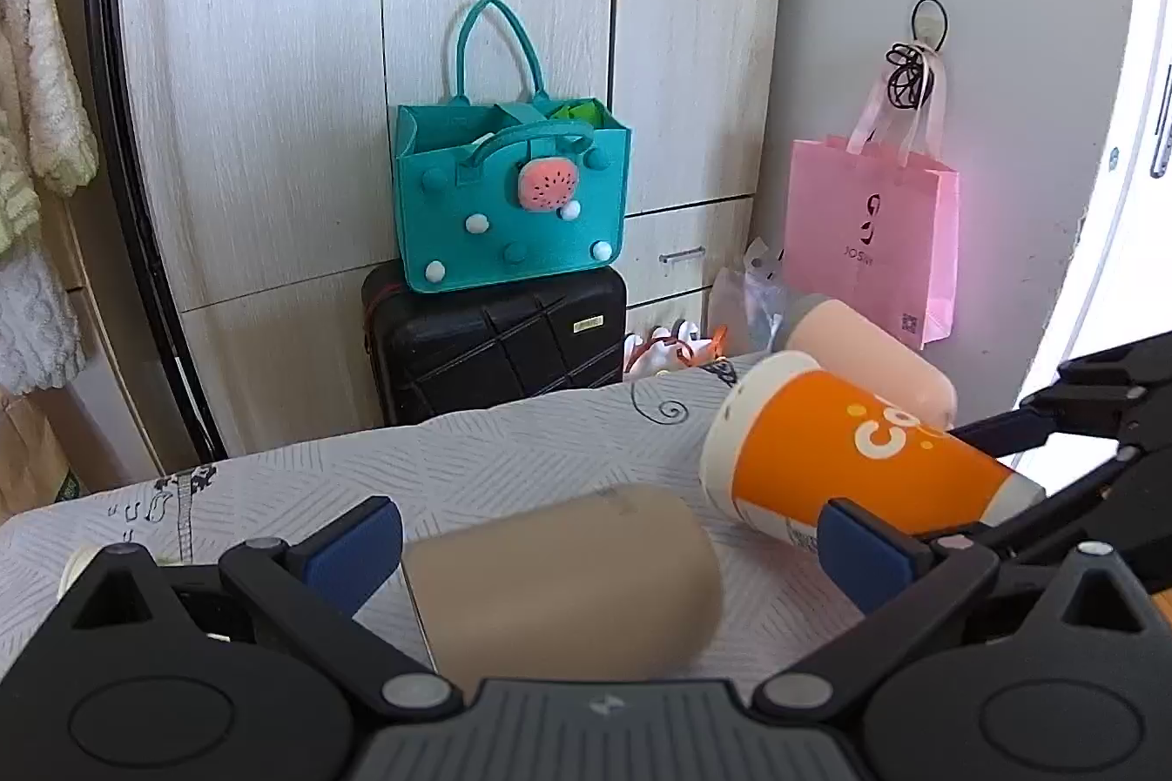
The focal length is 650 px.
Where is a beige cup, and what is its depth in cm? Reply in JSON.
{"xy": [569, 598], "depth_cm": 19.7}
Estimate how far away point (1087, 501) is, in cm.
14.7
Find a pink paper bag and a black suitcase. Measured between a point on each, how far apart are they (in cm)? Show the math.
Pink paper bag: pixel (874, 241), depth ≈ 90.1 cm
Black suitcase: pixel (500, 346), depth ≈ 83.0 cm
Difference in the image plane ≈ 55.9 cm
Depth difference = 90.1 − 83.0 = 7.1 cm
Distance = √(difference in the image plane² + depth difference²) = √(55.9² + 7.1²) = 56.3 cm
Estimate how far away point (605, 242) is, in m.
0.87
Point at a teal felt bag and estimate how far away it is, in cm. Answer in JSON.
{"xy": [508, 206], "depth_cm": 76.3}
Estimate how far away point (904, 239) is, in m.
0.84
